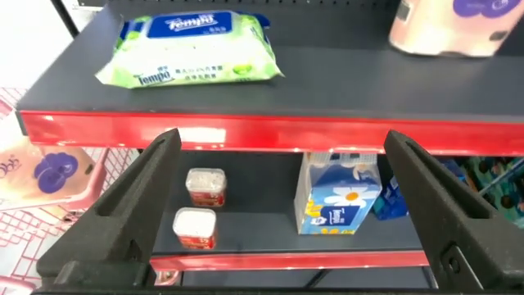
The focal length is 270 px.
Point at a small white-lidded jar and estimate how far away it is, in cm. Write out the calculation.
Location: (195, 220)
Opposite edges: (173, 228), (214, 228)
Size in pixels = 214 - 173 = 41 px
Actual size ≈ 8.6 cm
Distance = focal length · actual size / size in pixels = 270 · 8.6 / 41 = 56.6 cm
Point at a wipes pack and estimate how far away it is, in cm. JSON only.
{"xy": [206, 46], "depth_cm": 29.3}
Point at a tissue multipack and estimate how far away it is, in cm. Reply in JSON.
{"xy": [339, 188], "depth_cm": 50.2}
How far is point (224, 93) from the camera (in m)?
0.314
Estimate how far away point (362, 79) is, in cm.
34.7
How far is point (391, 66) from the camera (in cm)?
37.1
